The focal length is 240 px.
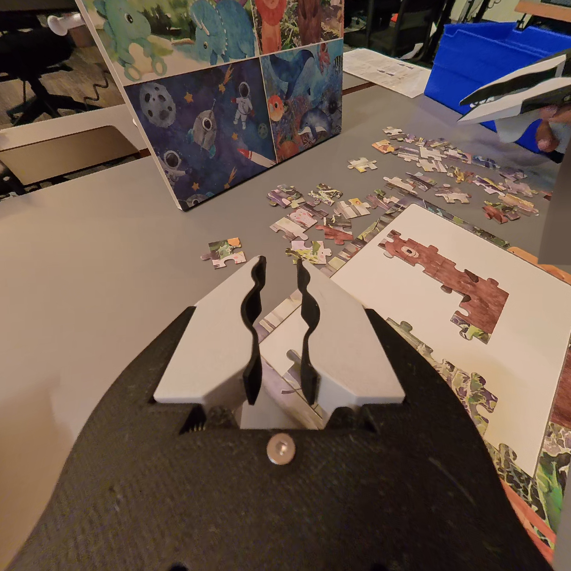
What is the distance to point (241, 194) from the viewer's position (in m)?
0.295

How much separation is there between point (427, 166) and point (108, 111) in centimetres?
51.4

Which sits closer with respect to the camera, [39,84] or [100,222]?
[100,222]

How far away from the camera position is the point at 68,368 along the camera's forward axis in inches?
6.78

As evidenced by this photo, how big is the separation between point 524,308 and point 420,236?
0.378ft

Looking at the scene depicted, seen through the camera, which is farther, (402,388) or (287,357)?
(287,357)

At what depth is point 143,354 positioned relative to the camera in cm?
7.6

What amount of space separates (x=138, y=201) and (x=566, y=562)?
0.433 meters

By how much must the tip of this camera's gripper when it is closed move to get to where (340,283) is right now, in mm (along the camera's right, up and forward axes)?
(52, -12, 76)

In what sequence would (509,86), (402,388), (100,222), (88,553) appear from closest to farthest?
1. (88,553)
2. (402,388)
3. (100,222)
4. (509,86)

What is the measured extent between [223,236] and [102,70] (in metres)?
3.357

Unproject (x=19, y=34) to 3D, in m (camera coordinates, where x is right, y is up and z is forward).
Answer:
(-1.353, 1.275, 1.217)

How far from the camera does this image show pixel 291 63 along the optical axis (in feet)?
0.936

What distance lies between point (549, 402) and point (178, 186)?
1.217ft

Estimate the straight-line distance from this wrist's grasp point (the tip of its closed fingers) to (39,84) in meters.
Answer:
2.202

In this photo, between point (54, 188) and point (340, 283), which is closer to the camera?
point (340, 283)

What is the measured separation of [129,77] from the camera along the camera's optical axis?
192mm

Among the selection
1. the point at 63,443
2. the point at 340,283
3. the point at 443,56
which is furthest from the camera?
the point at 443,56

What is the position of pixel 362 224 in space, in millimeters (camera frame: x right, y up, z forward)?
(89, 70, 277)

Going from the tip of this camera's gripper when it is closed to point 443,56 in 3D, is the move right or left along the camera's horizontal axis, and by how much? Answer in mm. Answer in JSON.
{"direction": "right", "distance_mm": 301}

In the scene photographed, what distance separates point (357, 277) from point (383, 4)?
8.669 feet

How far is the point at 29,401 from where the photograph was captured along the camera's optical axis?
0.522 feet

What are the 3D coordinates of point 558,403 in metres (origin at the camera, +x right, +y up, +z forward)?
(0.203, -0.088, 0.178)

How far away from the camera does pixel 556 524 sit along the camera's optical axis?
0.140m

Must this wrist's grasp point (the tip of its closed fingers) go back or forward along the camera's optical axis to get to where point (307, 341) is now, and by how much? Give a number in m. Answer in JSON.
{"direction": "back", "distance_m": 0.071}

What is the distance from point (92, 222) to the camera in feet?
0.829

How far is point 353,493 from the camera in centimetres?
4.4
